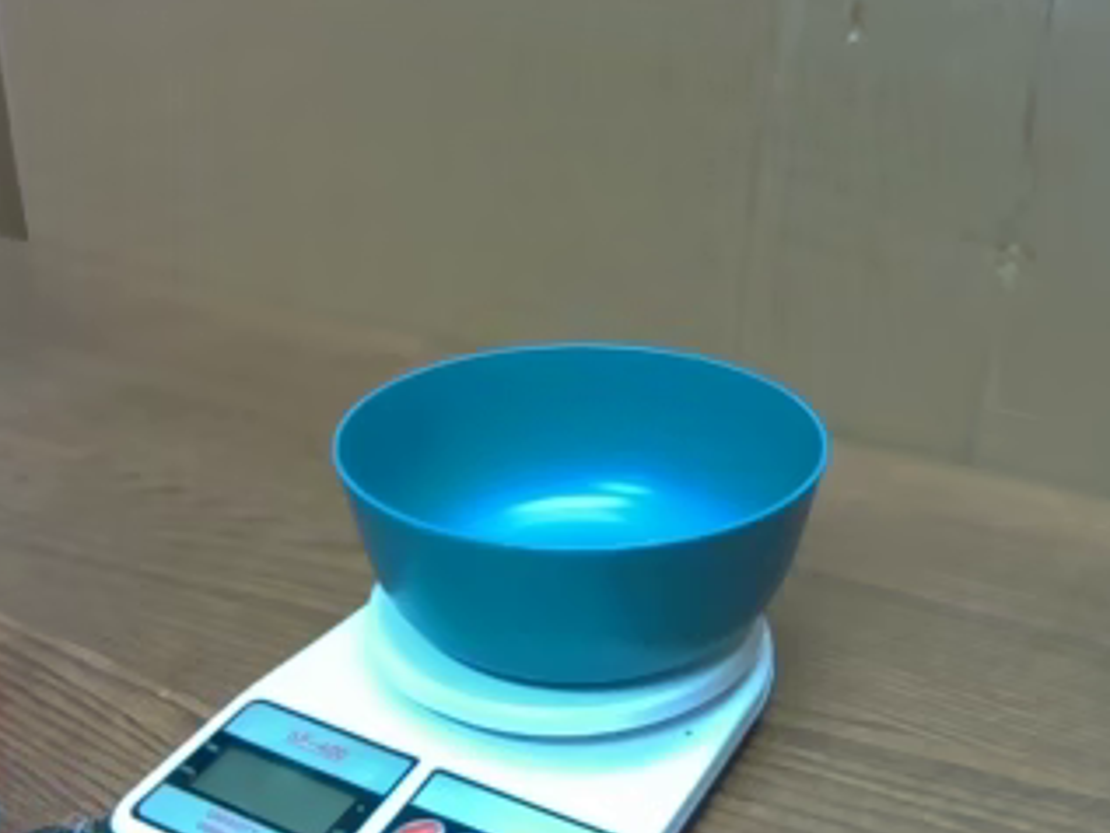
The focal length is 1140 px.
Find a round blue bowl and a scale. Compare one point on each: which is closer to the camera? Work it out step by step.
Round blue bowl: at (579, 477), depth: about 46.9 cm
Scale: at (425, 810), depth: about 33.8 cm
Compare the depths: 33.8 < 46.9
Answer: scale
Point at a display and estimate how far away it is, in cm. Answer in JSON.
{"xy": [253, 782], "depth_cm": 34.6}
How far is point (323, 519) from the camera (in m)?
0.538
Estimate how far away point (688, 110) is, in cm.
64.7
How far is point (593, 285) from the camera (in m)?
0.716
